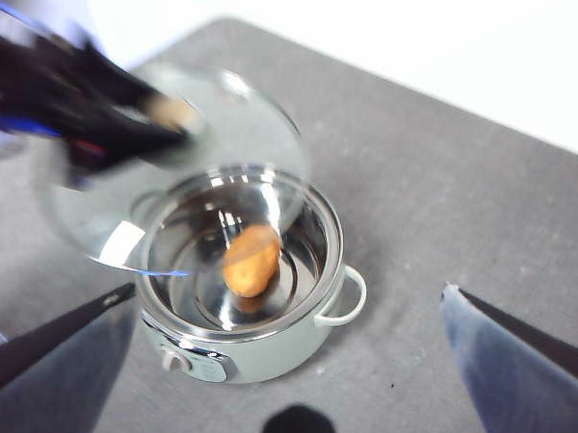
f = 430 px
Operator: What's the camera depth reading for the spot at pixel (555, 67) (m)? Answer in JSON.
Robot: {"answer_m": 0.685}
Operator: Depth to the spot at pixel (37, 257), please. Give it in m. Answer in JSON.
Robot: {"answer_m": 0.649}
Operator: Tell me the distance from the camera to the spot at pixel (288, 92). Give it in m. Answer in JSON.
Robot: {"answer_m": 0.873}
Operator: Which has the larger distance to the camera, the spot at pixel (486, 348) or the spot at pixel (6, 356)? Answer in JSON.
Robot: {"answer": "spot at pixel (486, 348)"}
